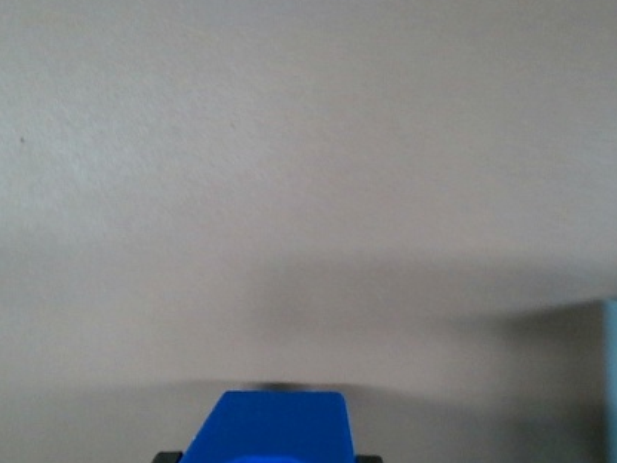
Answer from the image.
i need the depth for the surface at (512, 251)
22.7 centimetres.

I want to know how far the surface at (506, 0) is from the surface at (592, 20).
3.4 centimetres.

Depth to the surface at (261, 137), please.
22.7 centimetres.

